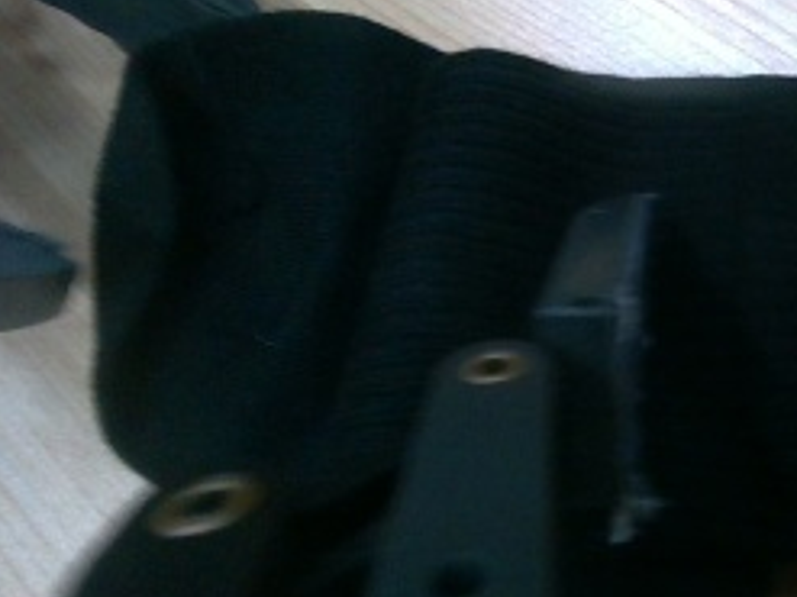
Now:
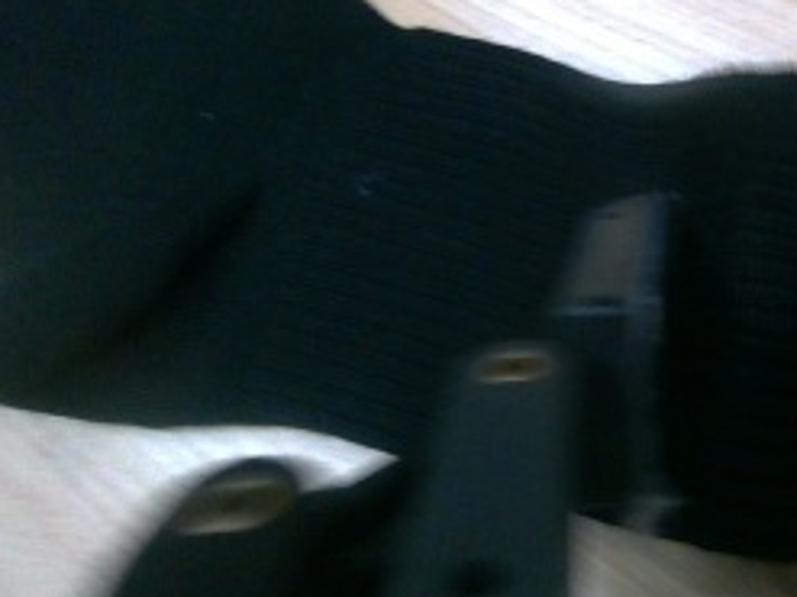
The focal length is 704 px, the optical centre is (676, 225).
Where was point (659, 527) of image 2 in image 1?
on the gripper
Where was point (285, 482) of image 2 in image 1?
on the gripper
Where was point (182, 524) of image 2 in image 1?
on the gripper
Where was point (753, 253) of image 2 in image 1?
moved
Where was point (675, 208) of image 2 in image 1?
on the gripper
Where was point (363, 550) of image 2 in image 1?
on the gripper
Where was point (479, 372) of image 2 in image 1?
on the gripper
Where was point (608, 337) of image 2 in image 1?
on the gripper
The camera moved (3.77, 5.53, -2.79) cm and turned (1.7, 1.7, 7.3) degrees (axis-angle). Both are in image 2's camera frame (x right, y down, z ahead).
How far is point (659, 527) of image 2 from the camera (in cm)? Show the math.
In image 1: it moves with the camera, so can't triangulate
Depth ≈ 8.8 cm
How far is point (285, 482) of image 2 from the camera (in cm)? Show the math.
In image 1: it moves with the camera, so can't triangulate
Depth ≈ 5.6 cm
